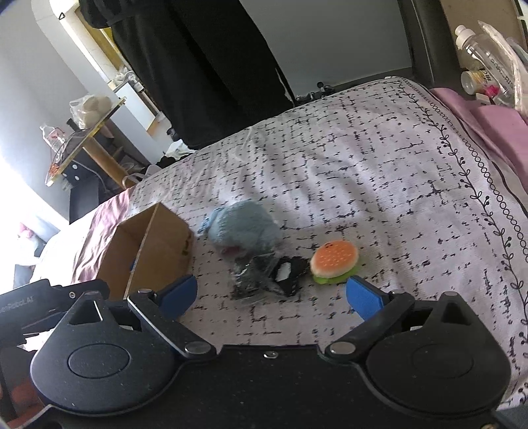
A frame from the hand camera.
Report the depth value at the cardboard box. 331 millimetres
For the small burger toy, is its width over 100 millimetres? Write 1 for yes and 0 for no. 0
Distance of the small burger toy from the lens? 272 millimetres
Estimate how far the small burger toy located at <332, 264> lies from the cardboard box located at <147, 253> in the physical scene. 260 millimetres
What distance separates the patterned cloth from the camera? 364 millimetres
